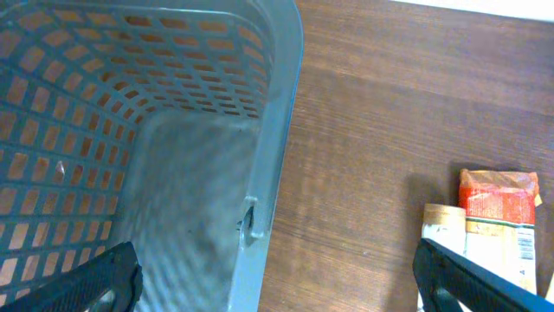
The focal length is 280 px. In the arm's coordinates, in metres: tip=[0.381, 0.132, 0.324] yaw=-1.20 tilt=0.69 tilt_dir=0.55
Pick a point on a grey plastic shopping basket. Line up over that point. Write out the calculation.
Grey plastic shopping basket: at (149, 83)
Going straight down, the gripper lands at: (309, 228)
Gap right in the picture ≈ -0.197 m
Gap up in the picture ≈ 0.180 m
Picture right, in the arm's axes = (cos(yaw), sin(yaw)) = (cos(-1.20), sin(-1.20)) = (0.362, -0.932)
Picture up, in the arm's axes = (-sin(yaw), cos(yaw)) = (0.932, 0.362)
Move = gap right × picture right + gap up × picture up = -0.197 × (0.362, -0.932) + 0.180 × (0.932, 0.362) = (0.096, 0.249) m
Target = tip + move = (0.381, 0.132) + (0.096, 0.249) = (0.477, 0.381) m
Length of the move = √(0.096² + 0.249²) = 0.267 m
Lined up before moving (within 0.02 m)? 0.267 ≥ 0.02, so no
